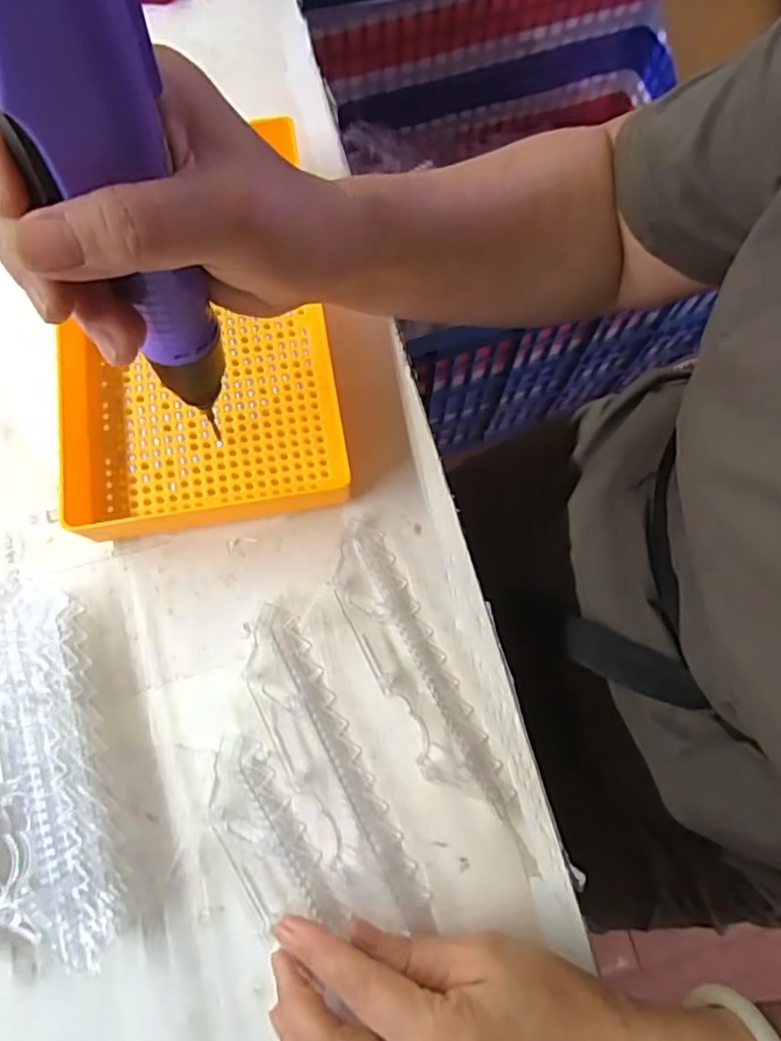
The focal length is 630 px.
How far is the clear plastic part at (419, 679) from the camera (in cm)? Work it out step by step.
Edges: (352, 522), (506, 822)
Actual span ≈ 17.6 cm
Span in pixels = √((506 - 352)² + (822 - 522)²) = 337 px
Distance = focal length · actual span / span in pixels = 630 · 17.6 / 337 = 32.9 cm
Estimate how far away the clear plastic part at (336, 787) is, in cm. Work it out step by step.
Edges: (263, 610), (416, 928)
Actual span ≈ 17.8 cm
Span in pixels = √((416 - 263)² + (928 - 610)²) = 353 px
Distance = focal length · actual span / span in pixels = 630 · 17.8 / 353 = 31.8 cm
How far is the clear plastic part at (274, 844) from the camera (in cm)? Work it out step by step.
Edges: (238, 733), (314, 917)
Actual span ≈ 9.7 cm
Span in pixels = √((314 - 238)² + (917 - 733)²) = 199 px
Distance = focal length · actual span / span in pixels = 630 · 9.7 / 199 = 30.7 cm
